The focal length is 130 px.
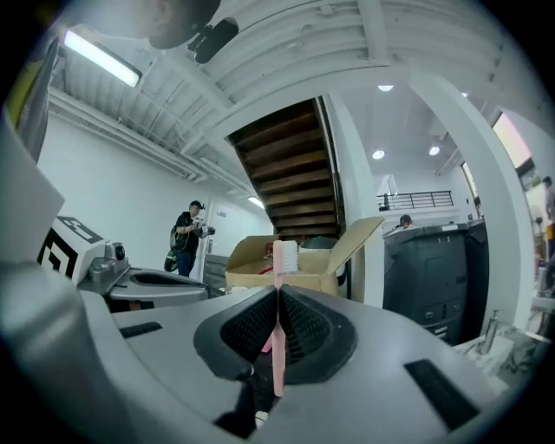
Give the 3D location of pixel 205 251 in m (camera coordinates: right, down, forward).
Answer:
(-1.580, 0.687, 2.604)

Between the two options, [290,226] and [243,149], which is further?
[290,226]

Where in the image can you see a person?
[187,239]

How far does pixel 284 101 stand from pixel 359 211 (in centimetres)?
129.1

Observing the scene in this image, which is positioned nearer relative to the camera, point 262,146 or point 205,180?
point 262,146

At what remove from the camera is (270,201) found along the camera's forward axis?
90.80 inches

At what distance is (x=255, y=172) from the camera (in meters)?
2.00

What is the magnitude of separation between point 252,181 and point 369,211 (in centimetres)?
179.3

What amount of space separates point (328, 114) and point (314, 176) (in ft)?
2.96

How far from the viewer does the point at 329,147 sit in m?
1.49

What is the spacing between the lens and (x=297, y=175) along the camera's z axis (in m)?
1.91

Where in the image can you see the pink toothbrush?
(278, 351)

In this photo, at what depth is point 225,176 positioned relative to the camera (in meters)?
2.43

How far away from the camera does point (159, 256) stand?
1847 mm

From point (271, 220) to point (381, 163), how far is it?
5.87 metres

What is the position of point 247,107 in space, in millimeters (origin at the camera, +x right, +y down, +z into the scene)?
(-332, -1210, 1135)

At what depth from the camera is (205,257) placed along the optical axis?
1.15 m

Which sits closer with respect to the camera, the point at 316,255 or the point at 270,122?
the point at 316,255

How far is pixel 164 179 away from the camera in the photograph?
194.5 centimetres
